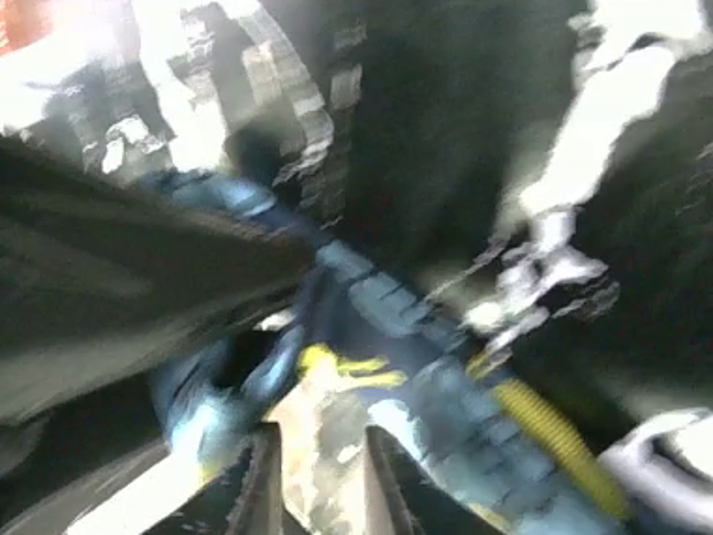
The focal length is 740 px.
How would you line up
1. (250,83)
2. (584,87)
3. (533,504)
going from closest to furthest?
(584,87) → (533,504) → (250,83)

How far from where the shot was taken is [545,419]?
0.124 metres

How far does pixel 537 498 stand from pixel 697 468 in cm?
2.8

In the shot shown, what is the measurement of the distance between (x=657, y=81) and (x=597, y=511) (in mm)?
72

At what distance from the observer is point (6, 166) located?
0.143 meters

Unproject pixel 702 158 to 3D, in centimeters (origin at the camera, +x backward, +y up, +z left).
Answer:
(-8.1, 1.1, -3.7)

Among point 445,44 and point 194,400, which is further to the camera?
point 194,400

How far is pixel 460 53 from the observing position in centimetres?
10.0

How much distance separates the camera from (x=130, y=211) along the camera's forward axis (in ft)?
0.477

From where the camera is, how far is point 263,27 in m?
0.131

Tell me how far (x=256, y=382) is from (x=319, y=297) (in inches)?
0.83

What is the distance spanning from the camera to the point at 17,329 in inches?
4.60

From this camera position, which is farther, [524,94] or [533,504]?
[533,504]

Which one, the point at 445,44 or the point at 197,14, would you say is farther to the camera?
the point at 197,14

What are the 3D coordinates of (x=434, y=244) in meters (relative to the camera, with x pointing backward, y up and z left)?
(-0.125, 0.004, -0.013)

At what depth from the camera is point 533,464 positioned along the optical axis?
12.4 centimetres

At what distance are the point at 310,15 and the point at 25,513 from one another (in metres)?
0.109

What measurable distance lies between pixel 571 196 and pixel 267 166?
0.249 ft

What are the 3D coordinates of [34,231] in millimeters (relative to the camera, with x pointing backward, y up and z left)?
(-133, 6, 59)

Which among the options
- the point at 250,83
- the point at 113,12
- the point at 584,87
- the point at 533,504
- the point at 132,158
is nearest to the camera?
the point at 584,87

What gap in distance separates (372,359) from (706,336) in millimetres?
63

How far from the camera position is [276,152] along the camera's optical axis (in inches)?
5.92

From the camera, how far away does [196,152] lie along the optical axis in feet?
0.593
